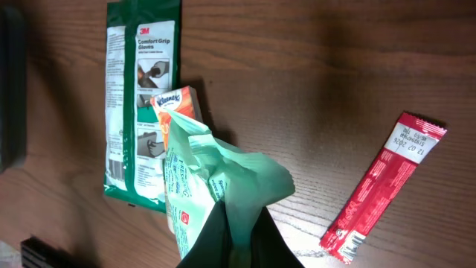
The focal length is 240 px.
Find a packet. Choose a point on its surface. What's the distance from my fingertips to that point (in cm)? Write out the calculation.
Where the fingertips would meet: pixel (235, 221), depth ~ 9.5 cm
Packet: pixel (415, 136), depth ~ 20.8 cm
Forward = object depth - fingertip depth = 20.8 - 9.5 = 11.3 cm
Right of the fingertips ~ 15.6 cm
Down from the fingertips ~ -3.2 cm
Straight-line distance = sqrt(forward**2 + right**2 + down**2) = sqrt(11.3**2 + 15.6**2 + (-3.2)**2) = 19.5 cm
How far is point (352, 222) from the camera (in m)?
0.237
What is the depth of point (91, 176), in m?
0.425
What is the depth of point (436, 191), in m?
0.211
